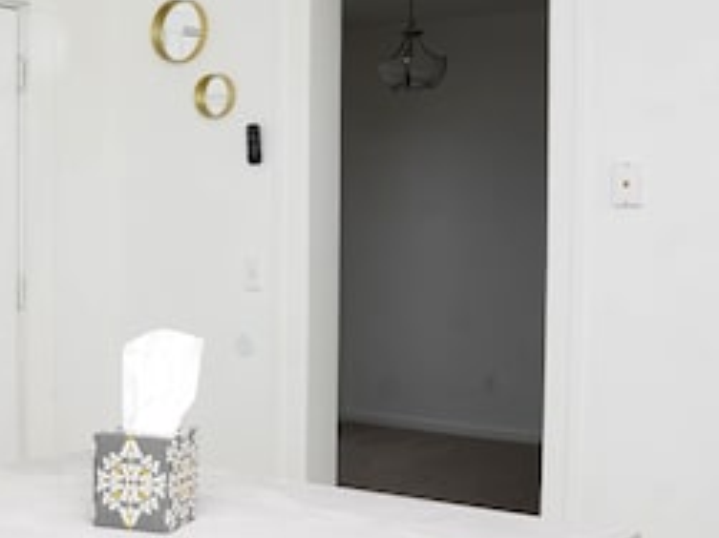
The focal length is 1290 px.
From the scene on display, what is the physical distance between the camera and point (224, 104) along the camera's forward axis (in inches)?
188

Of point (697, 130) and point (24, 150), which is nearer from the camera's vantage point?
point (697, 130)

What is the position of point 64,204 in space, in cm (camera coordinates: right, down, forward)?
(-111, -25, 478)

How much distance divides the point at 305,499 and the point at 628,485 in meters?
1.98

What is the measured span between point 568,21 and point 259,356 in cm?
159

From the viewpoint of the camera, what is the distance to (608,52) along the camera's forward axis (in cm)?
404

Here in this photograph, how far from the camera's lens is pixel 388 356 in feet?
28.8

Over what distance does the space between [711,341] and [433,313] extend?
468cm

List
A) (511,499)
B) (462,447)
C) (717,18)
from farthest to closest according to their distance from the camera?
1. (462,447)
2. (511,499)
3. (717,18)

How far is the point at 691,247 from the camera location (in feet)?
12.9

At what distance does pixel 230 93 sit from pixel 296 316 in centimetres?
86

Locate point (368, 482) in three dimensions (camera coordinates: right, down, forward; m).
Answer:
(0.04, 1.12, 6.79)

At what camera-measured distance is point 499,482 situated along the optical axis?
22.6 feet

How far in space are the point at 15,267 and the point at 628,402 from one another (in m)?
2.16

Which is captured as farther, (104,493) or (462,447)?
(462,447)

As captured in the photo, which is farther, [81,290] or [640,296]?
[81,290]

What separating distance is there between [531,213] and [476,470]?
1.76m

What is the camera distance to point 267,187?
4699mm

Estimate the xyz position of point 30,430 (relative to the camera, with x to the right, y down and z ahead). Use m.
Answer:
(-1.22, 0.60, 4.66)

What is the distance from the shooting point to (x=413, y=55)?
8105 millimetres

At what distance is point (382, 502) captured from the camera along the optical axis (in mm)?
2281

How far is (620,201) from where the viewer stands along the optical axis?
158 inches

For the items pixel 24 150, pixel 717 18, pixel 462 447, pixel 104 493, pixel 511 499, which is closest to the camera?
pixel 104 493
